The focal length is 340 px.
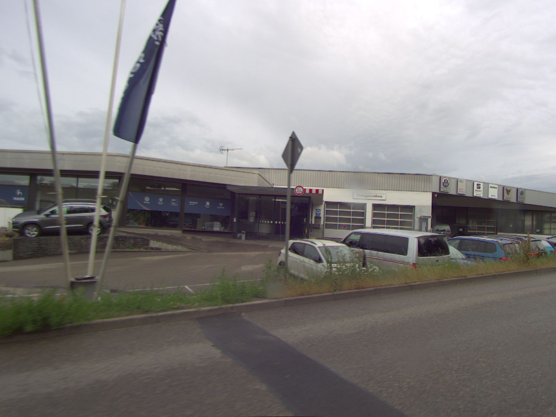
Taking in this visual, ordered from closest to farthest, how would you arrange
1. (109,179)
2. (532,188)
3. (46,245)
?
(46,245)
(109,179)
(532,188)

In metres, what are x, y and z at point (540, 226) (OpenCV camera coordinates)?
(28.34, 1.82, 36.33)

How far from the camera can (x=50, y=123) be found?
6.09 metres

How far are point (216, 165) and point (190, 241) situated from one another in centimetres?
500

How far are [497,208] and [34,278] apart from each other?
134 feet

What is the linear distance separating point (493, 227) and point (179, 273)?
120ft

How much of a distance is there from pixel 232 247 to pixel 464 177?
866 inches

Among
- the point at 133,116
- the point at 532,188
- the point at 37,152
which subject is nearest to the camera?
the point at 133,116

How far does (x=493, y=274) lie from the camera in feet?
28.0

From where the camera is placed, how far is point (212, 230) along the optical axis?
23.4 meters

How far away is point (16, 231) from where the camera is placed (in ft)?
60.7

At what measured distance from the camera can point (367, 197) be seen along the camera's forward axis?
28794mm

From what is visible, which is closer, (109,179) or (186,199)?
(186,199)

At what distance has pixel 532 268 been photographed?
9.45 metres

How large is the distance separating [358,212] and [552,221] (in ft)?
77.4

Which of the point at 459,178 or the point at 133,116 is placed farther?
the point at 459,178

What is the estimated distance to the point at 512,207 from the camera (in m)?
36.6

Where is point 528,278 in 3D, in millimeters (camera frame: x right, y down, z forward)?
(6107, 1634, 8202)

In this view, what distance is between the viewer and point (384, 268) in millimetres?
7719

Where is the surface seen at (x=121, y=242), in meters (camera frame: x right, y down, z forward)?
(-8.29, 1.72, 18.34)

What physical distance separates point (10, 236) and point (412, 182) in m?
26.8

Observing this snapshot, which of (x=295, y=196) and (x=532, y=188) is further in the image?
(x=532, y=188)

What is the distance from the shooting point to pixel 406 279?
7284 mm
